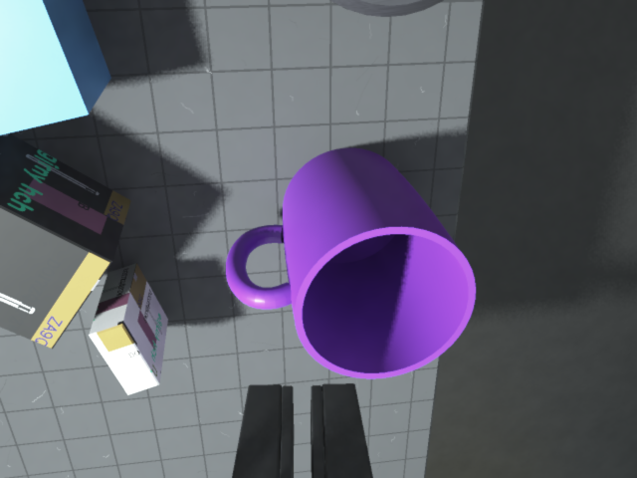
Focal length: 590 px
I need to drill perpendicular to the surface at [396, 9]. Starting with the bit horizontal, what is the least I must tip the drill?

47°

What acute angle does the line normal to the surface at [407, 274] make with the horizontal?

3°

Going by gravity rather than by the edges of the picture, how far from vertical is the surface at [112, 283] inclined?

0°

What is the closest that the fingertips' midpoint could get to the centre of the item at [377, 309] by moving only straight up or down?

8.1cm

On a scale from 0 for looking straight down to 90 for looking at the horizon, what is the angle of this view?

30°

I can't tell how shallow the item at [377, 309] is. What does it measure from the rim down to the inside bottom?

9.3cm

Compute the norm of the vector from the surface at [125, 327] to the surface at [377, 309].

12.9cm

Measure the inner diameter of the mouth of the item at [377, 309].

7.4cm

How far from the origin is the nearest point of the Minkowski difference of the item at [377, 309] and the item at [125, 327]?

5.7cm

